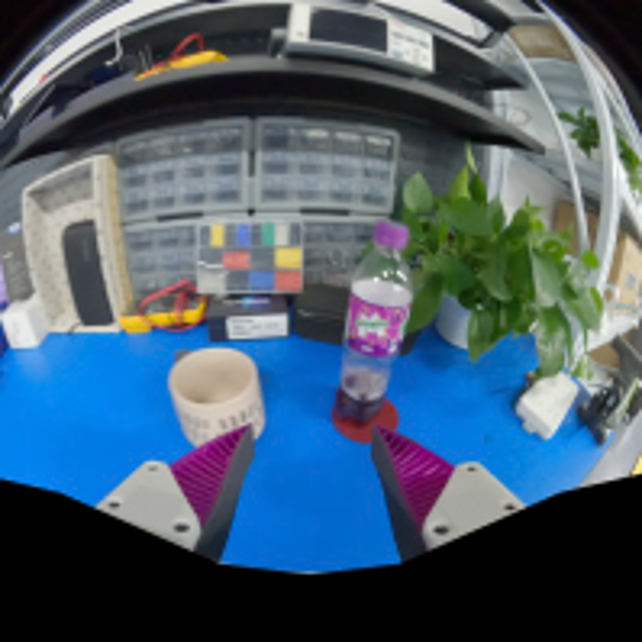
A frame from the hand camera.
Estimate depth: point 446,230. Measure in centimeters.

The camera is 39.8 cm from point 446,230.

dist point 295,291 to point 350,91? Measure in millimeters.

Estimated: 380 mm.

